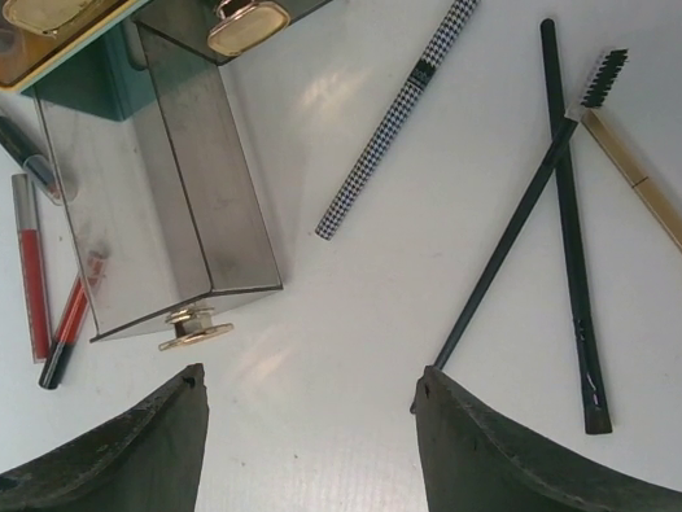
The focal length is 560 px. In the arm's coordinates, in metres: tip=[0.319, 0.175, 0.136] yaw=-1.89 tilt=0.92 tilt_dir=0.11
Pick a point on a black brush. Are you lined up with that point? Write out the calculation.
Black brush: at (612, 61)
Where the gripper would land, going straight down: (445, 327)
Error right in the picture ≈ 0.067 m
Error up in the picture ≈ 0.107 m
Picture right, in the arm's axes = (cos(yaw), sin(yaw)) = (cos(-1.89), sin(-1.89)) = (-0.314, -0.949)
Picture up, in the arm's axes = (-sin(yaw), cos(yaw)) = (0.949, -0.314)
Move = error right × picture right + error up × picture up = 0.067 × (-0.314, -0.949) + 0.107 × (0.949, -0.314) = (0.081, -0.097) m
New position = tip + move = (0.319, 0.175) + (0.081, -0.097) = (0.400, 0.078) m
Distance to move = √(0.081² + (-0.097)²) = 0.126 m
Lined up (within 0.02 m)? 0.126 ≥ 0.02, so no
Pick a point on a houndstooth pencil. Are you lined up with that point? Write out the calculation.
Houndstooth pencil: at (416, 87)
Where the gripper would land, going straight down: (445, 327)
Error right in the picture ≈ -0.015 m
Error up in the picture ≈ 0.111 m
Picture right, in the arm's axes = (cos(yaw), sin(yaw)) = (cos(-1.89), sin(-1.89)) = (-0.314, -0.949)
Picture up, in the arm's axes = (-sin(yaw), cos(yaw)) = (0.949, -0.314)
Move = error right × picture right + error up × picture up = -0.015 × (-0.314, -0.949) + 0.111 × (0.949, -0.314) = (0.110, -0.021) m
New position = tip + move = (0.319, 0.175) + (0.110, -0.021) = (0.429, 0.154) m
Distance to move = √(0.110² + (-0.021)²) = 0.112 m
Lined up (within 0.02 m)? 0.112 ≥ 0.02, so no
